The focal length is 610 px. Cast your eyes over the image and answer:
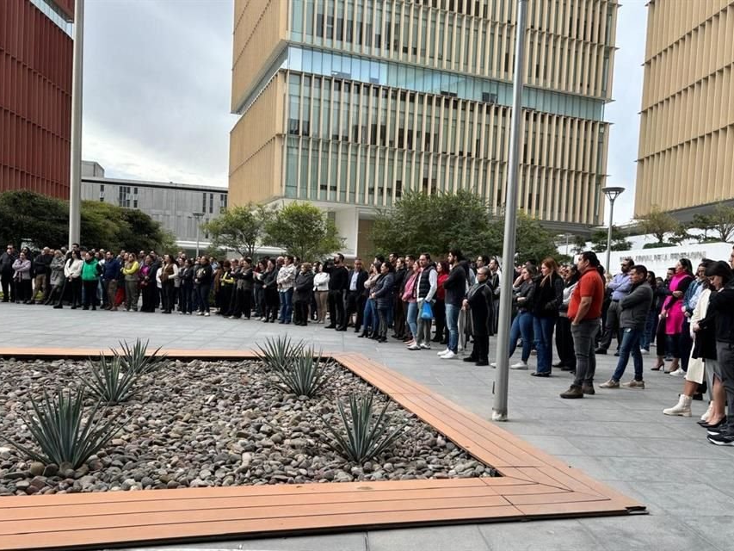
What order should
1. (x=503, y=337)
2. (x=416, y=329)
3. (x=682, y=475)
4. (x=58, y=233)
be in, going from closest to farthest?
(x=682, y=475) < (x=503, y=337) < (x=416, y=329) < (x=58, y=233)

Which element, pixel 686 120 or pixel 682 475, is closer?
pixel 682 475

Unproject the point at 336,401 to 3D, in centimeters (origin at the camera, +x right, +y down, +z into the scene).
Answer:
(-32, 131, 634)

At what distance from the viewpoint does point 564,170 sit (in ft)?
180

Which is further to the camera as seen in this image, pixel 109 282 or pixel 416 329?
pixel 109 282

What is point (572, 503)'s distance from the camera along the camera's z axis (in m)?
3.77

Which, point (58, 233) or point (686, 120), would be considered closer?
point (58, 233)

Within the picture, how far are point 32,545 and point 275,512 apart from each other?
1.20 metres

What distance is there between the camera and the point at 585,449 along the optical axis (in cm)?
517

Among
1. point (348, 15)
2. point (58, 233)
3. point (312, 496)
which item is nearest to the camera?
point (312, 496)

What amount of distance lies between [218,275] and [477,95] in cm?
3999

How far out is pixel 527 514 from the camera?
3.57 metres

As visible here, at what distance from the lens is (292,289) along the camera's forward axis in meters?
16.6

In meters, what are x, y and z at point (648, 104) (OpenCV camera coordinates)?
(25.37, -15.41, 55.42)

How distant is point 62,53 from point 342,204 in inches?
1208

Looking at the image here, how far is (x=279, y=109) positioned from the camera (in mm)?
46939

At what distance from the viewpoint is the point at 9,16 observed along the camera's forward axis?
153 feet

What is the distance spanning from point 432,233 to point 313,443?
101 feet

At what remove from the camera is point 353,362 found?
28.3 feet

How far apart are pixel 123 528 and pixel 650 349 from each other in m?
13.8

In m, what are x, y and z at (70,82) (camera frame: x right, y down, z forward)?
(-28.25, -18.38, 57.96)

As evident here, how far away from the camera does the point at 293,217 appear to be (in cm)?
3933

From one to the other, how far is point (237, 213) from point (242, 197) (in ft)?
62.3
